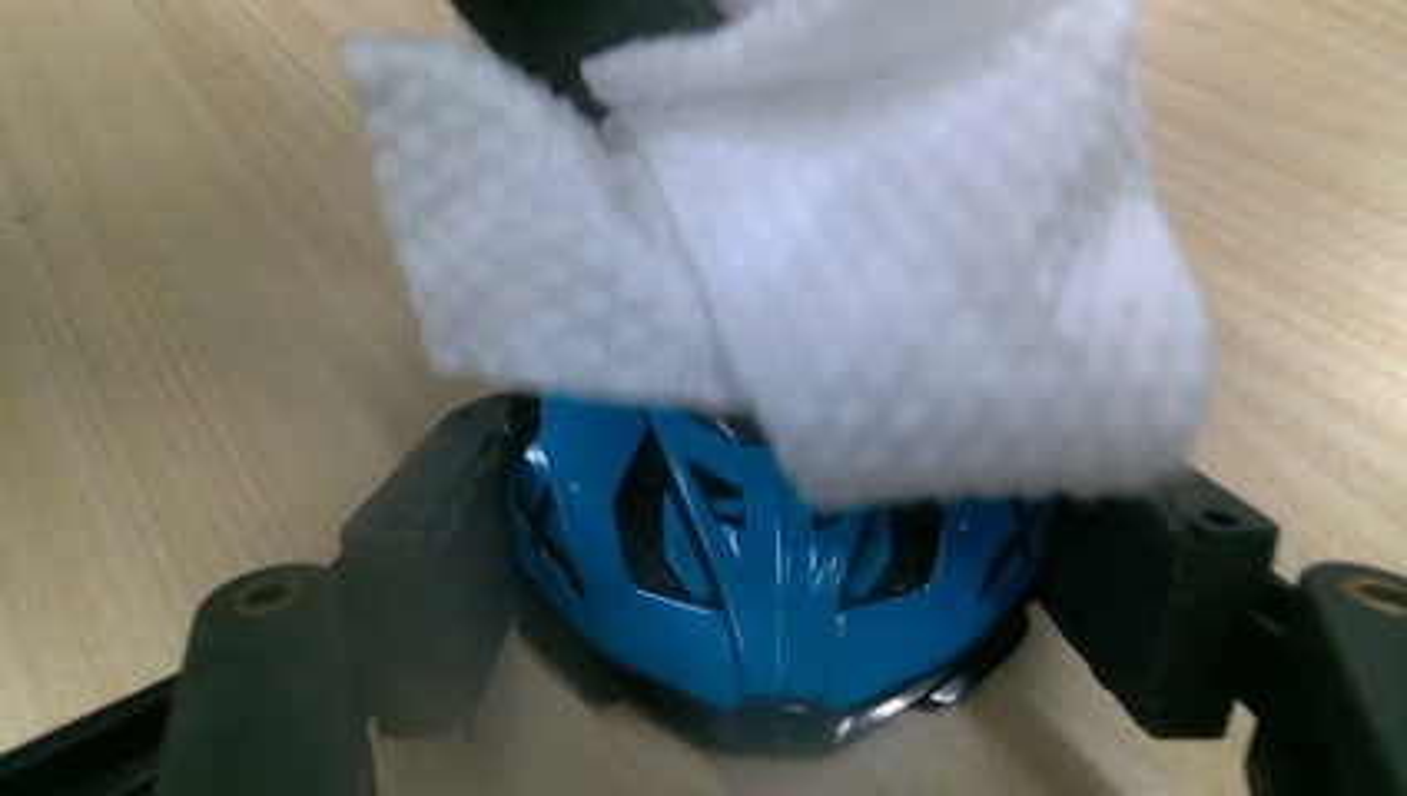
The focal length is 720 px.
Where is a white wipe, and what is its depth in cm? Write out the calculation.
Position in the image: (847, 250)
Edges: (406, 273), (1169, 234)
Size in the image = sqrt((1169 - 406)**2 + (273 - 234)**2) = 764 px
Actual size ~ 7.3 cm
Depth = focal length * actual size / size in the image = 720 * 7.3 / 764 = 6.9 cm
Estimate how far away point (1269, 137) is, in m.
0.146
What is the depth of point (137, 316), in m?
0.127
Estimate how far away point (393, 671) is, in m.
0.061
